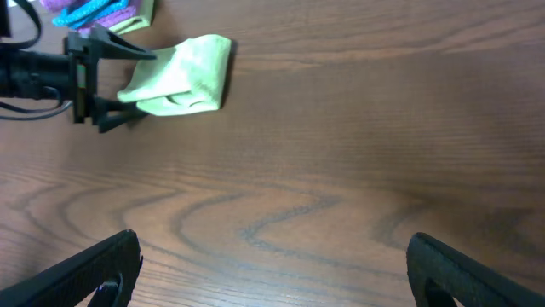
camera to the surface at [427, 89] distance pls
A. 31 cm
B. 56 cm
=> A.
What's the extra depth of the surface at [282, 120] beyond the surface at [197, 283]?
A. 5 cm
B. 1 cm
C. 2 cm
=> A.
Depth reading at the surface at [20, 273]?
A. 14 cm
B. 23 cm
C. 38 cm
=> C.
Camera distance of the surface at [392, 153]?
A. 29 cm
B. 48 cm
C. 11 cm
D. 18 cm
=> A.
Check whether the surface at [475, 253] lies at a greater depth than the surface at [384, 83].
A. No
B. Yes
=> A.
